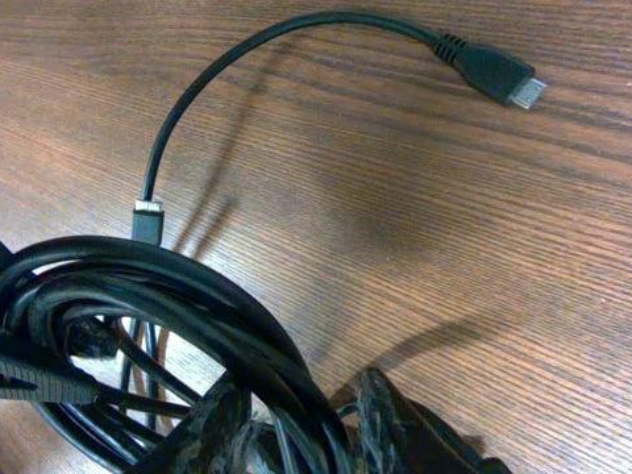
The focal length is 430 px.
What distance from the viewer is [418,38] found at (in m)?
0.179

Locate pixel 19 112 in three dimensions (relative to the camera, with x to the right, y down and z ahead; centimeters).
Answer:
(-24.0, -10.1, 33.7)

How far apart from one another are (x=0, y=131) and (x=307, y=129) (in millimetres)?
301

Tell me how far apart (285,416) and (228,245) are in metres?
0.141

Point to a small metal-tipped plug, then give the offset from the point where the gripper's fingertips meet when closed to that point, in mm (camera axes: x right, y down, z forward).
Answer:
(510, 77), offset (75, -94, 65)

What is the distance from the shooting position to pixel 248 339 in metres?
0.098

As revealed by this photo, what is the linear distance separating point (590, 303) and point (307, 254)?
11.4cm

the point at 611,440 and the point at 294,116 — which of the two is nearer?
the point at 611,440

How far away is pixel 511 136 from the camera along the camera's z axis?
163 mm

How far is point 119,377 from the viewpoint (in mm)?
261

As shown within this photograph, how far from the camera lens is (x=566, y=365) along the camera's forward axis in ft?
0.495

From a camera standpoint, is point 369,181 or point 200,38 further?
point 200,38

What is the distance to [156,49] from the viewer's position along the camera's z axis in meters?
0.262

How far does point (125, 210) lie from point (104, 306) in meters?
0.181

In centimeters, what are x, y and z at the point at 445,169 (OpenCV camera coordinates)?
(5.3, -2.8, 17.4)

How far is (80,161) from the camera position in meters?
0.294

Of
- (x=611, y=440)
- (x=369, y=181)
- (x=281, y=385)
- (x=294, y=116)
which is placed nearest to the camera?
(x=281, y=385)

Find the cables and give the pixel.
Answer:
(194,303)

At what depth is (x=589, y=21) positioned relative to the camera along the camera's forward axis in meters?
0.152
